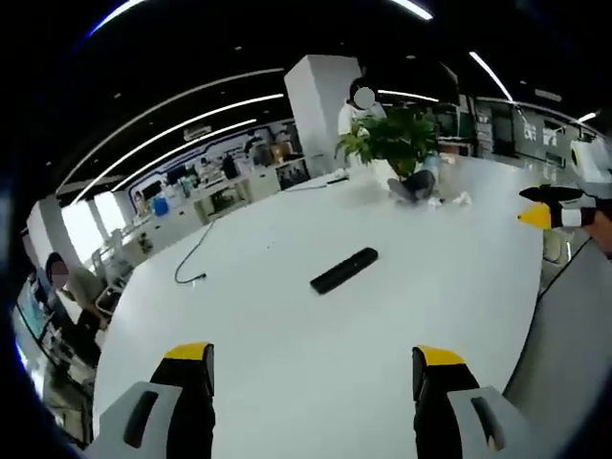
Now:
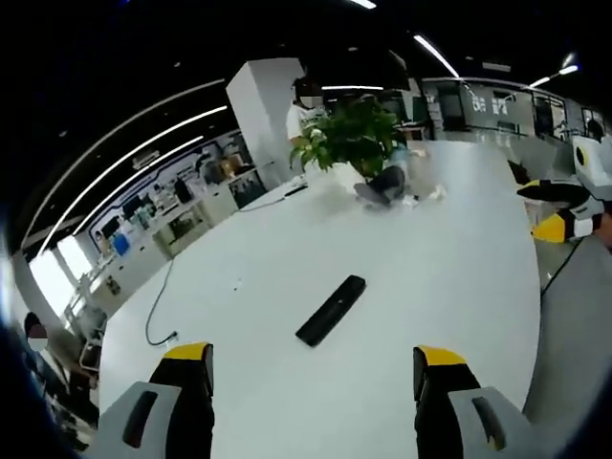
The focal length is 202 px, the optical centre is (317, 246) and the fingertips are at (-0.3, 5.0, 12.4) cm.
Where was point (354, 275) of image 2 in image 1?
[369, 248]
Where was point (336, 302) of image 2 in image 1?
[350, 264]
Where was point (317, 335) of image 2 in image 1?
[328, 286]
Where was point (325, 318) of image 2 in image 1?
[337, 275]
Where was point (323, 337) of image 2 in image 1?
[333, 288]
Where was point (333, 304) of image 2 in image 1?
[347, 265]
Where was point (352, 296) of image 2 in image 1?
[365, 263]
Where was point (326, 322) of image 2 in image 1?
[338, 278]
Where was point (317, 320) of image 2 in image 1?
[331, 276]
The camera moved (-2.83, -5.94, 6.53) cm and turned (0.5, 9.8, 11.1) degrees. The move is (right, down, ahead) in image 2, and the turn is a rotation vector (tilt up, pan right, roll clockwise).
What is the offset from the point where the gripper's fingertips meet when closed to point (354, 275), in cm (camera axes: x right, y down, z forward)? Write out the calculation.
Match in image 1: (369, 248)
Lens distortion: small
With the camera's turn undone = (369, 248) rotated by (-0.5, -9.8, -11.1) degrees = (333, 243)
Parallax in y = 243 − 275 = -32 px
Pixels from centre = 243 − 246 = -3 px
Depth = (focal length × move down − pixels from centre × move ahead) / parallax = (202 × (-5.94) − (-3) × 6.53) / (-32) = (-1199.88 − (-19.59)) / (-32) = -1180.29 / (-32) = 36.9 cm
Right of the camera = (x − centre x) × depth / focal length = (354 − 317) × 36.9 / 202 = 6.8 cm
Down from the camera = (y − centre y) × depth / focal length = (275 − 246) × 36.9 / 202 = 5.3 cm
From the fingertips = (right, down, depth) − fingertips = (6.8, 5.3, 36.9) − (-0.3, 5.0, 12.4) = (7.1, 0.3, 24.5) cm
Between the fingers? no
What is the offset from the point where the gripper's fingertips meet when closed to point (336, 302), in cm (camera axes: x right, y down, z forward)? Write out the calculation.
Match in image 1: (350, 264)
Lens distortion: small
With the camera's turn undone = (350, 264) rotated by (-0.5, -9.8, -11.1) degrees = (318, 262)
Parallax in y = 262 − 302 = -40 px
Pixels from centre = 262 − 246 = 16 px
Depth = (focal length × move down − pixels from centre × move ahead) / parallax = (202 × (-5.94) − 16 × 6.53) / (-40) = (-1199.88 − 104.48) / (-40) = -1304.36 / (-40) = 32.6 cm
Right of the camera ≈ 3.1 cm
Down from the camera ≈ 9.3 cm
From the fingertips = (right, down, depth) − fingertips = (3.1, 9.3, 32.6) − (-0.3, 5.0, 12.4) = (3.4, 4.3, 20.2) cm
Between the fingers? no
